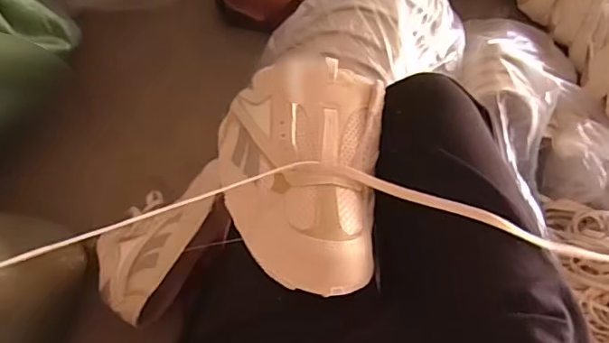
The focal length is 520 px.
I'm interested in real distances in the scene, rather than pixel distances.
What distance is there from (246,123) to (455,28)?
400 millimetres

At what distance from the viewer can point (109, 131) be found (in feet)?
2.311

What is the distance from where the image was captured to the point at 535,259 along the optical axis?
0.369 meters

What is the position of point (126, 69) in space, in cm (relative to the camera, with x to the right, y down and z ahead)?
(-24.4, -13.9, 70.9)

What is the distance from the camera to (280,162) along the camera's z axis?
1.287 feet

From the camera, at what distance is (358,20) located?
1.945ft

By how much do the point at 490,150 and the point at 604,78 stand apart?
0.437 m

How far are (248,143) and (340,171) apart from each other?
80mm

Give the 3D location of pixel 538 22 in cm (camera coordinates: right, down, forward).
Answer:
(37.3, -23.9, 82.8)

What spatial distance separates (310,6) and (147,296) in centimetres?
39.0

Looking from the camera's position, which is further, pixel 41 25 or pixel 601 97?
pixel 601 97

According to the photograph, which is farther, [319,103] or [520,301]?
[319,103]

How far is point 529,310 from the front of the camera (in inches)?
13.67

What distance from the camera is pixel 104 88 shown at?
684mm

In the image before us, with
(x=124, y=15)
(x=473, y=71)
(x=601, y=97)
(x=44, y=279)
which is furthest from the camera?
(x=124, y=15)

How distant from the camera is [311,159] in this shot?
0.390 metres

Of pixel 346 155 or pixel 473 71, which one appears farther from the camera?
pixel 473 71

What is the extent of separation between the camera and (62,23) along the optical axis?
61.1cm

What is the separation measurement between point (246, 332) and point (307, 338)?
4.5cm

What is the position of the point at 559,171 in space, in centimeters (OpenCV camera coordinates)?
(34.2, -0.1, 69.5)

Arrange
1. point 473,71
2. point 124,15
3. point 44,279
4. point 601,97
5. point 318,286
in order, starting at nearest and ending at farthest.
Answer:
point 318,286
point 44,279
point 473,71
point 601,97
point 124,15

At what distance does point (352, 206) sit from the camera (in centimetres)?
37.2

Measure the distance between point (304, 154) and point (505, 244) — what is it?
15.8cm
